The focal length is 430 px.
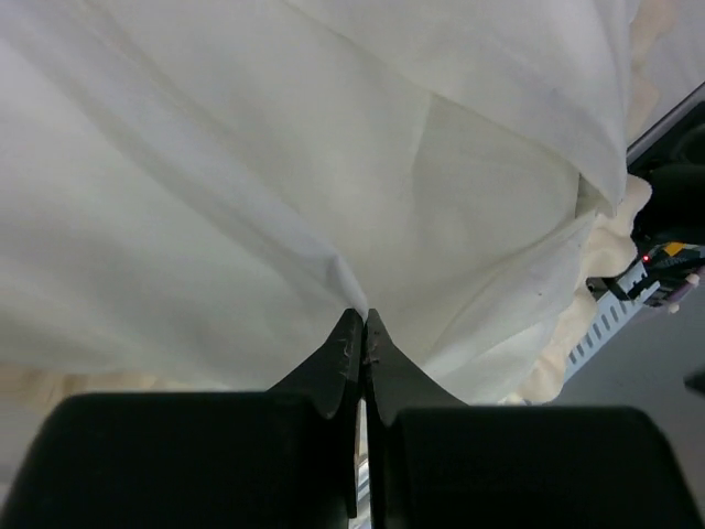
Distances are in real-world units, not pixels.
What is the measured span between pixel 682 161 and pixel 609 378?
19.1cm

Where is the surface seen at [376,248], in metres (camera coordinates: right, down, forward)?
(0.008, -0.008, 0.196)

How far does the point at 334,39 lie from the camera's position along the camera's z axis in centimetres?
16.3

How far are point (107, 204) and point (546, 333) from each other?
235 millimetres

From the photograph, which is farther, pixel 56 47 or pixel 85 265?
pixel 85 265

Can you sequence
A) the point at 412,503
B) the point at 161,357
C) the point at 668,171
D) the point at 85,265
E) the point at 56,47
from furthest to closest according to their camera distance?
the point at 668,171 → the point at 161,357 → the point at 85,265 → the point at 56,47 → the point at 412,503

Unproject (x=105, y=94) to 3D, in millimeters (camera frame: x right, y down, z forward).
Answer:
(-82, -55, 137)

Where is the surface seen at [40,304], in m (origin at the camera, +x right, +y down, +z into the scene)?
(-0.113, 0.014, 0.151)

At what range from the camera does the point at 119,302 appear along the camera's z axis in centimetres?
16.4

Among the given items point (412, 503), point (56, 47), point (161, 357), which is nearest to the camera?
point (412, 503)

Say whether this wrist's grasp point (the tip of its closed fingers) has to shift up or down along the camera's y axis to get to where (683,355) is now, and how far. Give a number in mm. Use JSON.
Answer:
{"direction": "down", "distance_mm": 68}

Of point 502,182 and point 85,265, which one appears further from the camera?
point 502,182

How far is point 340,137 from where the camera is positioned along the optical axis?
176mm

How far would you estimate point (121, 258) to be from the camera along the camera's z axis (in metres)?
0.159

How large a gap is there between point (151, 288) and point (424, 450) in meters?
0.159

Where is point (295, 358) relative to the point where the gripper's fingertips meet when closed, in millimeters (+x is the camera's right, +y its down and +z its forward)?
(-29, 22, 41)

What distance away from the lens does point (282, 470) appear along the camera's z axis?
0.032m

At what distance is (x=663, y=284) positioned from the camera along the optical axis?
1.239 ft

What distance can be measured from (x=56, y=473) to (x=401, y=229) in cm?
17.6

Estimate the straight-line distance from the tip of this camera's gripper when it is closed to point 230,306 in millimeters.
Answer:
60

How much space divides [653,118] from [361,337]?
13.81 inches

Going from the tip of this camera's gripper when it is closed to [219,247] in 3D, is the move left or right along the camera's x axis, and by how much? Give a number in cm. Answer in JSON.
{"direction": "left", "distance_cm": 5.4}

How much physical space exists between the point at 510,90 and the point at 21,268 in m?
0.198

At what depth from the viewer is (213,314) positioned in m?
0.176

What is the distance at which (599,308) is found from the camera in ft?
1.175

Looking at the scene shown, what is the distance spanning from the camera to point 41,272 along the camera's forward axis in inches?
5.87

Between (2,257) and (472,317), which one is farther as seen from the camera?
(472,317)
